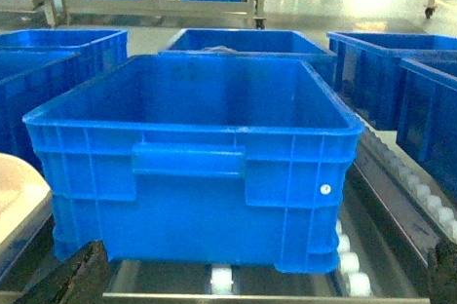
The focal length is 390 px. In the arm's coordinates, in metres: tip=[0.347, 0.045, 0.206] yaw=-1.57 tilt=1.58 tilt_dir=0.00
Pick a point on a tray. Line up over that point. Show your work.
Tray: at (4, 190)
Spot straight below the gripper: below the image
Gap right in the image ≈ -0.191 m
Gap up in the image ≈ 0.187 m
Image right, in the arm's axes = (cos(yaw), sin(yaw)) = (cos(-1.57), sin(-1.57)) = (0.001, -1.000)
Image up, in the arm's axes = (-sin(yaw), cos(yaw)) = (1.000, 0.001)
Move = gap right × image right + gap up × image up = -0.191 × (0.001, -1.000) + 0.187 × (1.000, 0.001) = (0.187, 0.191) m
Goal = tip + move = (0.347, 0.045) + (0.187, 0.191) = (0.534, 0.236) m
Distance to move = √(0.187² + 0.191²) = 0.267 m
Lined up before the move (within 0.02 m)? 0.267 ≥ 0.02, so no
